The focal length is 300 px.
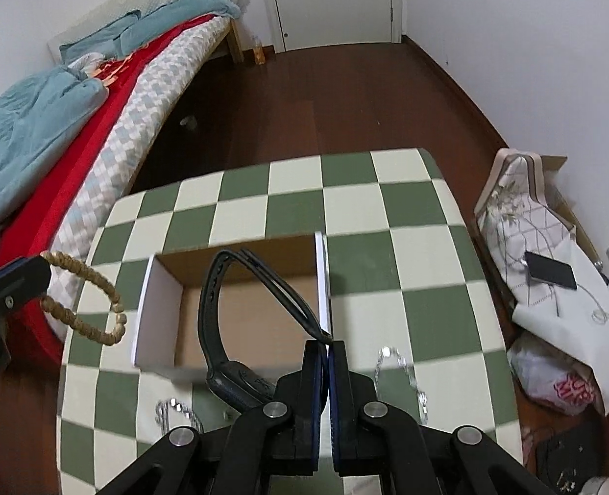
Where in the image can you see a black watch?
[214, 321]

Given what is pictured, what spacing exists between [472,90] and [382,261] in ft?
4.174

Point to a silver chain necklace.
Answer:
[405, 375]

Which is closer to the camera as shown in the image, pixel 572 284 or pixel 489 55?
pixel 572 284

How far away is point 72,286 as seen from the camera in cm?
39.3

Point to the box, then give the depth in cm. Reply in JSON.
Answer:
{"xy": [248, 321], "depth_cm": 30.6}

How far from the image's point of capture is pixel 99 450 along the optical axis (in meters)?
0.236

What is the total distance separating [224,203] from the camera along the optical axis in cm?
41.2

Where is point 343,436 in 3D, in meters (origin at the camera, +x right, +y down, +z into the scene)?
(0.009, 0.046, 0.063)

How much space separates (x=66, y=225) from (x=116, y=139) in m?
0.275

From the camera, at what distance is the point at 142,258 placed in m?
0.383

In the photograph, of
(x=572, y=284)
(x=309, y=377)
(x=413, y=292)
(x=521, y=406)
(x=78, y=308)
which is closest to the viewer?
(x=309, y=377)

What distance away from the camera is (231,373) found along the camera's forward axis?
4.09 inches

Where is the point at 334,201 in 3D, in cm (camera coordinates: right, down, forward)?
(3.8, -5.9, 38.3)

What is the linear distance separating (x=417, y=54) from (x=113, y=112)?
6.121 ft

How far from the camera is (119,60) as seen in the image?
3.975ft

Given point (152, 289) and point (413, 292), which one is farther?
point (413, 292)

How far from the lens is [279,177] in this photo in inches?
16.69

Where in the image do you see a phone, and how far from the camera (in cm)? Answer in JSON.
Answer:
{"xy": [549, 272], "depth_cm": 50.2}

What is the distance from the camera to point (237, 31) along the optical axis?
169.5 centimetres

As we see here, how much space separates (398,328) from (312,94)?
4.690 feet
